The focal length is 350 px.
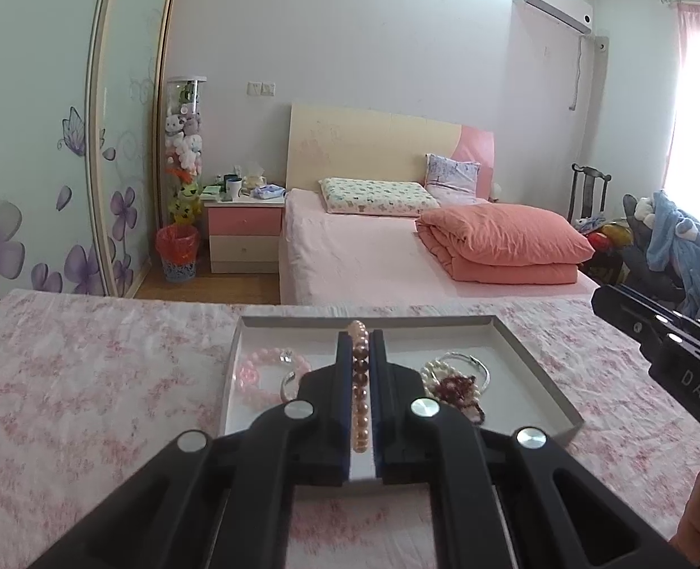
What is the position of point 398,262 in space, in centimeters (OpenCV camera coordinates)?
(19.8, -8.8, 139.5)

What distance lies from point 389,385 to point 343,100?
2.280m

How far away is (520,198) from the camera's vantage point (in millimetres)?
2624

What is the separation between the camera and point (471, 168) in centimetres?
224.0

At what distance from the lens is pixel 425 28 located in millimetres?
1857

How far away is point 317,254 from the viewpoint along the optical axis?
1.386 m

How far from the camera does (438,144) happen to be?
2.206m

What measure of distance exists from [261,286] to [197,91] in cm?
123.8

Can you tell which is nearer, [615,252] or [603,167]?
[615,252]

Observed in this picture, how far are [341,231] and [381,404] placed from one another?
156.8 centimetres

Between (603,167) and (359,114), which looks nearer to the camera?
(359,114)

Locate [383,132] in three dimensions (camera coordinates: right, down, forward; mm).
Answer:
(218, -995, 2105)

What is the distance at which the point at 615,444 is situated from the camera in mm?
266

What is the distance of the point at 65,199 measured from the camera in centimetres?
96.9

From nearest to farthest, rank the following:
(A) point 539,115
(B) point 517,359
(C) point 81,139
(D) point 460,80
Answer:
1. (B) point 517,359
2. (C) point 81,139
3. (D) point 460,80
4. (A) point 539,115

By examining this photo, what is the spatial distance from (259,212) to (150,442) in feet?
5.841

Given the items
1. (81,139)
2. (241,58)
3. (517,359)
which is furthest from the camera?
(241,58)

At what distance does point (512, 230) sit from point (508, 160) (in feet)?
5.083

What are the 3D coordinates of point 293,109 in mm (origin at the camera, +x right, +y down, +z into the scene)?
(-359, -1081, 1939)

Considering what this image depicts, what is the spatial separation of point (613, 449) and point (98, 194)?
1757mm

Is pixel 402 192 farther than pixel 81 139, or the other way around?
pixel 402 192

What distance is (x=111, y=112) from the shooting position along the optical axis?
1.184 meters

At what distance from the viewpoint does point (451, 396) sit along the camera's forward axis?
0.328 metres
